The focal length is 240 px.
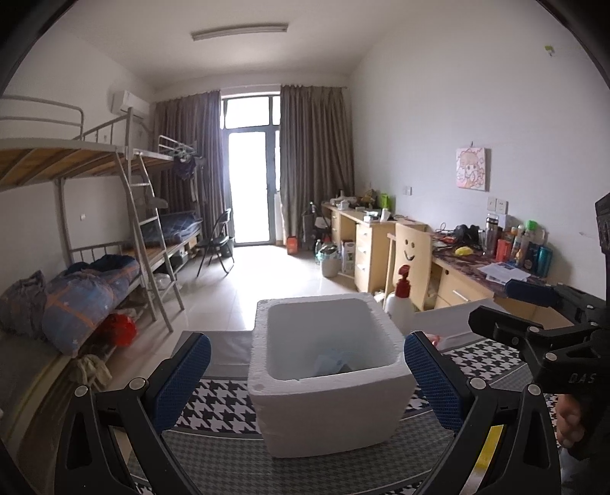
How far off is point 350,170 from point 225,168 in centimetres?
201.6

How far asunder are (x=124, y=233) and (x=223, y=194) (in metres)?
1.665

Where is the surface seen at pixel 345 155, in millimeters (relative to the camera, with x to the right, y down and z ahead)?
(641, -1776, 3486)

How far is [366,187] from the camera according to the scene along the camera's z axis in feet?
10.386

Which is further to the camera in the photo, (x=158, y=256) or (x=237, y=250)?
(x=237, y=250)

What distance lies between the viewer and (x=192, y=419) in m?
0.282

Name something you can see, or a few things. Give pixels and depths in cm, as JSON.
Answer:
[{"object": "houndstooth-patterned table cloth", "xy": [217, 404], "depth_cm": 32.0}, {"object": "red nozzle", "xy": [403, 289], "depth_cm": 36.4}, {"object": "smiley chair", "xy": [410, 255], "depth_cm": 121.6}, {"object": "white foam box", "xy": [328, 392], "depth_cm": 18.5}]

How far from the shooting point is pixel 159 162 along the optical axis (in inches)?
84.20

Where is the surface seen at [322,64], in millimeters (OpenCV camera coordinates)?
(249, -3163, 2681)

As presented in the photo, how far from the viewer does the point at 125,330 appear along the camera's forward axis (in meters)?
1.276

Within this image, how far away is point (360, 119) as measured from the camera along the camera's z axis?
297.9cm

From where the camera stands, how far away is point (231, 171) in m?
3.479

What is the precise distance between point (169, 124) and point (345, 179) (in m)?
3.113

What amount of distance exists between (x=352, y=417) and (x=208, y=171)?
12.313 feet

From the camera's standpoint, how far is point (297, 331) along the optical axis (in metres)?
0.339

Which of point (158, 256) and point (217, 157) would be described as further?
point (217, 157)

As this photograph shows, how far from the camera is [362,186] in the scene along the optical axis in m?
3.290
